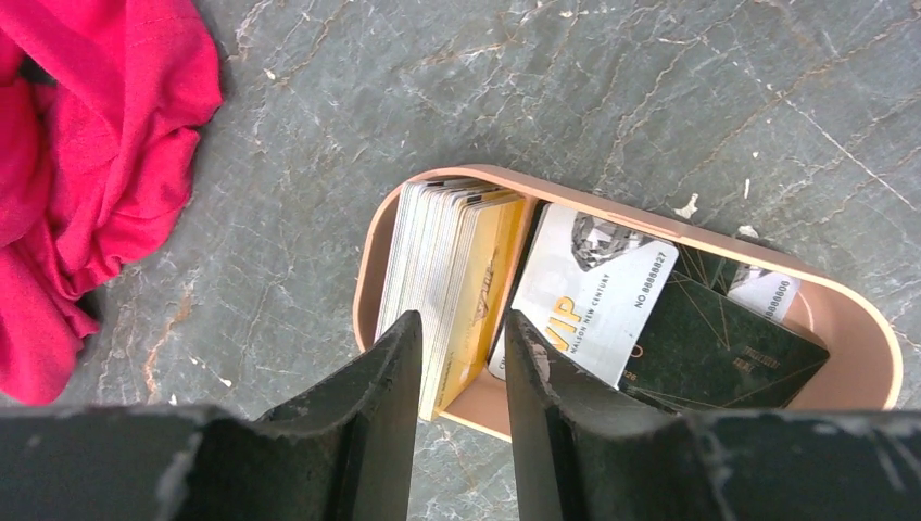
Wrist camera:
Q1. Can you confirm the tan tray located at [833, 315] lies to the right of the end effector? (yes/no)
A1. yes

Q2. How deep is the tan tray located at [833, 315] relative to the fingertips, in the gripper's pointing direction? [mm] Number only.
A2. 15

